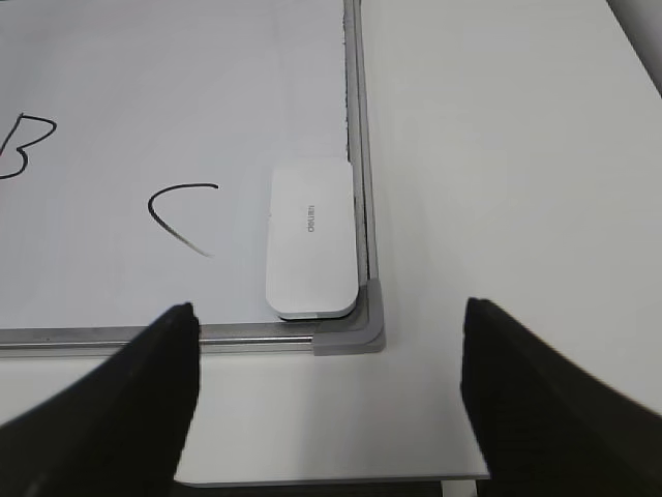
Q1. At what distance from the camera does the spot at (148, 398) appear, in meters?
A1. 0.09

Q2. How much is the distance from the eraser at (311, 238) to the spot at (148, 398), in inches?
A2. 11

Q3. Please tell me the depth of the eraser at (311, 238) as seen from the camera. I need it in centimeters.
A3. 37

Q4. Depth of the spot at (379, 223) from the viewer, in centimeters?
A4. 39

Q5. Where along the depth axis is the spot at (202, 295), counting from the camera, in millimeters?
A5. 357

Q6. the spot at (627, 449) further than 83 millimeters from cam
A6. No.

